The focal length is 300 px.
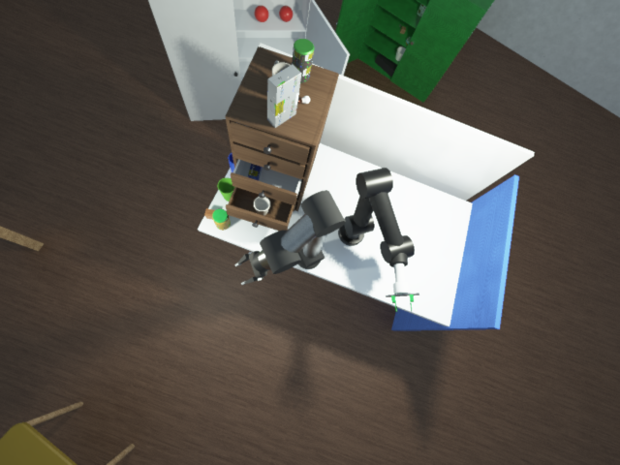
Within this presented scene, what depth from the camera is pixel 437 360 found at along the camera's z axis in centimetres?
208.1

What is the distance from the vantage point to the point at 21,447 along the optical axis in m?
1.280

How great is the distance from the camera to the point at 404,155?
1.640m

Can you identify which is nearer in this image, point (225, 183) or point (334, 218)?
point (334, 218)

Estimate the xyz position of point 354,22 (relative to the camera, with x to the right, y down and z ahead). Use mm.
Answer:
(346, -1649, 2396)

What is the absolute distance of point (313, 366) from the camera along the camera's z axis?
6.436 feet

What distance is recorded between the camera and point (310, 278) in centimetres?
213.7

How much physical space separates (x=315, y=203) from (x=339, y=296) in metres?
1.398

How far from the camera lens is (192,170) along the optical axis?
226.8 cm

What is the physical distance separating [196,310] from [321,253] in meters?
1.088

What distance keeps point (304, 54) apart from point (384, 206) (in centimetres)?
58.0

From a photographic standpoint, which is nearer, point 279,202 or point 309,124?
point 309,124

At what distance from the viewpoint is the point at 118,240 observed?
6.687 feet

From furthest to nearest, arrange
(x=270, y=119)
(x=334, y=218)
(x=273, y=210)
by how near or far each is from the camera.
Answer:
(x=273, y=210) > (x=270, y=119) > (x=334, y=218)

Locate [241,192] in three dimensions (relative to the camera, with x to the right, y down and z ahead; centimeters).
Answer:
(-30.9, -18.2, 137.8)

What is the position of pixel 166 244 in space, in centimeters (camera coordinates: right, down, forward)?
(-97.8, 8.2, 207.3)

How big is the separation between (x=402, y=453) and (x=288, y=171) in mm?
1864

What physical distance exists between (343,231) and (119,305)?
1.501 meters

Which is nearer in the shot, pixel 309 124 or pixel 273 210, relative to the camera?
pixel 309 124

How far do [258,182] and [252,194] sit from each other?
213 millimetres

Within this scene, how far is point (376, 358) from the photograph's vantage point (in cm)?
203.0

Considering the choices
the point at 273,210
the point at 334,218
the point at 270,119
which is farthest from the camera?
the point at 273,210

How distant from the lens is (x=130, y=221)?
2.088 m
